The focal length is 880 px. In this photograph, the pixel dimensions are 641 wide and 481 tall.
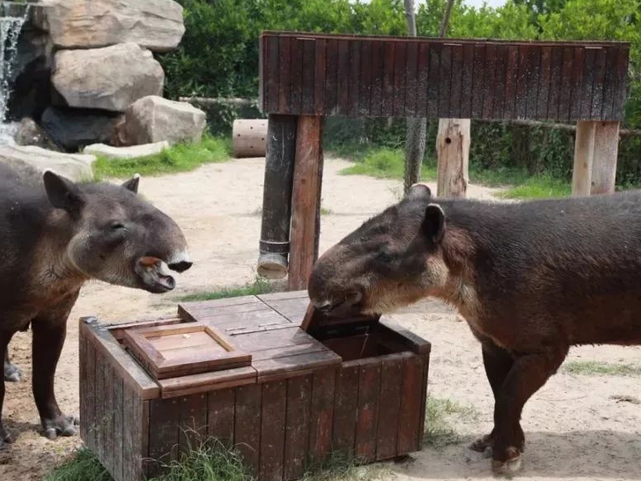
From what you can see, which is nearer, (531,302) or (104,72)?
(531,302)

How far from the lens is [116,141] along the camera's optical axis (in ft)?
57.1

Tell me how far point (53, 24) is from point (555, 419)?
14.4 metres

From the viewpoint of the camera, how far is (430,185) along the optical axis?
46.1 feet

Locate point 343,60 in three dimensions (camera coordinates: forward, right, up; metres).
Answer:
(7.23, 0.19, 1.48)

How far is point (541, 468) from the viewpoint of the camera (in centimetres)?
504

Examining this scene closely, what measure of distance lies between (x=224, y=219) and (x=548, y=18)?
8709 millimetres

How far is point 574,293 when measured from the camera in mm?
4729

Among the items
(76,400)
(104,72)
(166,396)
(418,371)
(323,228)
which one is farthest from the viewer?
(104,72)

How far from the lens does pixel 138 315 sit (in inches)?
307

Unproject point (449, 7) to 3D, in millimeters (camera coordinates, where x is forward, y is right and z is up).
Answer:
(9481, 1397, 2522)

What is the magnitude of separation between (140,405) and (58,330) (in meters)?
1.41

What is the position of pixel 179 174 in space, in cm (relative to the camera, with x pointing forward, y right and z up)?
(1532, -245, 115)

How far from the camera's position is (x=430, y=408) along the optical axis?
18.9 ft

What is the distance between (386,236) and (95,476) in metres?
2.04

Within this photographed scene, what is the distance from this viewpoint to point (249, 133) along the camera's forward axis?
56.7 feet

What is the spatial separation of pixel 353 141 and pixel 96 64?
18.0 feet

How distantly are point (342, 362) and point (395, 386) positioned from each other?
0.35 metres

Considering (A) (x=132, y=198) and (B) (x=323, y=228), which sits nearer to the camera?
(A) (x=132, y=198)

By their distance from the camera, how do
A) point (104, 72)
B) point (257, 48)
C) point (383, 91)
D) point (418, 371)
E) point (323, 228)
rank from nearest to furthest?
1. point (418, 371)
2. point (383, 91)
3. point (323, 228)
4. point (104, 72)
5. point (257, 48)

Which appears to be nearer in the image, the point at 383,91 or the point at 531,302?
the point at 531,302

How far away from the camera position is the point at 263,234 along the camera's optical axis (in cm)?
776

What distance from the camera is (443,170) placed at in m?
9.66
